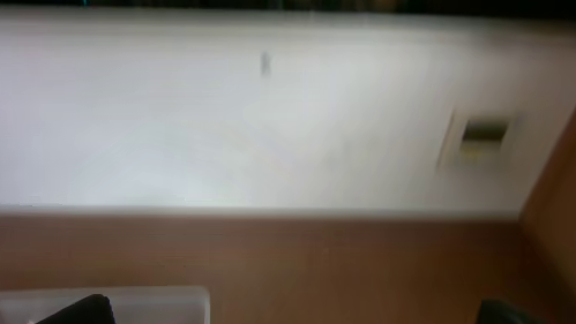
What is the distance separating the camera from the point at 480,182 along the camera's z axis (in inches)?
30.10

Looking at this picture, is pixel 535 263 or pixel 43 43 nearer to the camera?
pixel 43 43

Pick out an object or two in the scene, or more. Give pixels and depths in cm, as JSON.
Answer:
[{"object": "tub", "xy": [8, 311], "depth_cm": 50.9}]

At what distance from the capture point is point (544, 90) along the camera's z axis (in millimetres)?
639

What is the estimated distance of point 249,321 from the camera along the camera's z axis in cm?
59.8

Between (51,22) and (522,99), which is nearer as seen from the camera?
(51,22)

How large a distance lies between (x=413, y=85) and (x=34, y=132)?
2.238 ft

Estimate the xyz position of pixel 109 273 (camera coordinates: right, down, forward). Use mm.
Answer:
(-321, 201, 665)

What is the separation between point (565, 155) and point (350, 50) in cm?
46.3

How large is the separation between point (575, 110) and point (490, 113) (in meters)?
0.153

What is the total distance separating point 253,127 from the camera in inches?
26.80

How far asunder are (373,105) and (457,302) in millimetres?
374

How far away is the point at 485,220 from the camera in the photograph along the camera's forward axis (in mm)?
802

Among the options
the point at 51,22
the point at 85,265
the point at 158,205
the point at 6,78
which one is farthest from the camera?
the point at 158,205

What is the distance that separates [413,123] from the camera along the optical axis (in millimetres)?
679

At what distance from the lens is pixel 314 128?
0.683 metres

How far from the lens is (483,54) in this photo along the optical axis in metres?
0.601

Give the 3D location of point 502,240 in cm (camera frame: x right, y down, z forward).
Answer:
(44.3, 16.2, 75.6)
